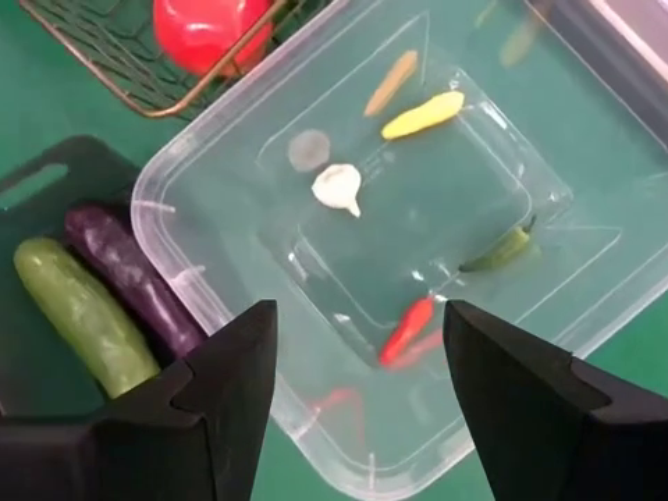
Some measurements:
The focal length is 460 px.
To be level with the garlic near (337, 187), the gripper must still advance 23.2 centimeters.
